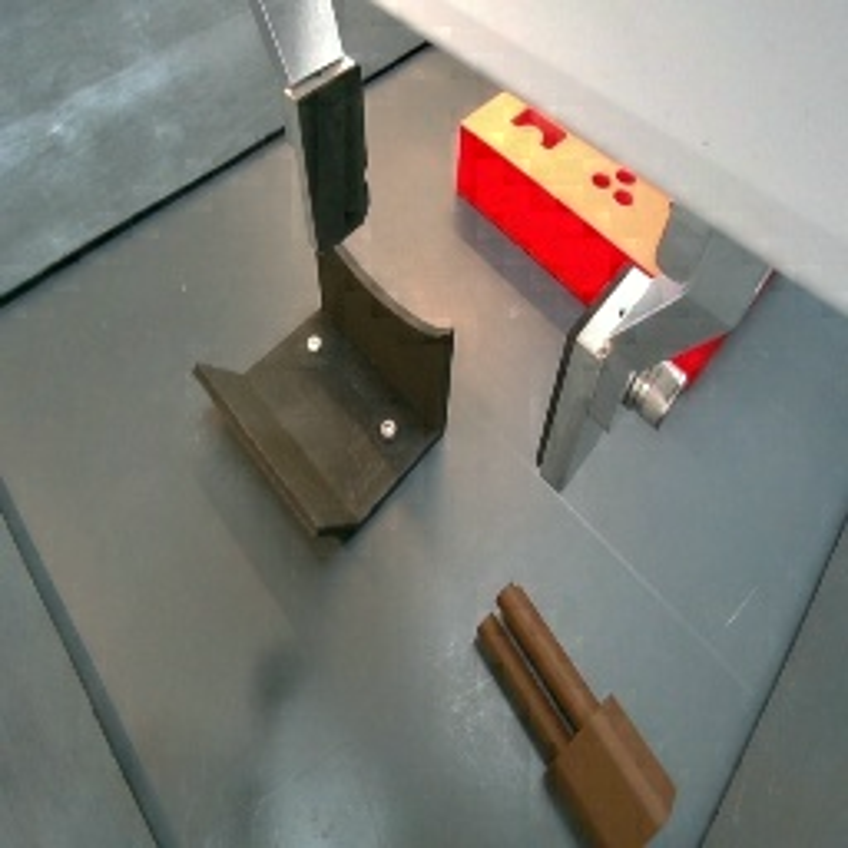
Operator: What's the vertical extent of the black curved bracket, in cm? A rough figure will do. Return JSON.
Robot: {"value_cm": 6}
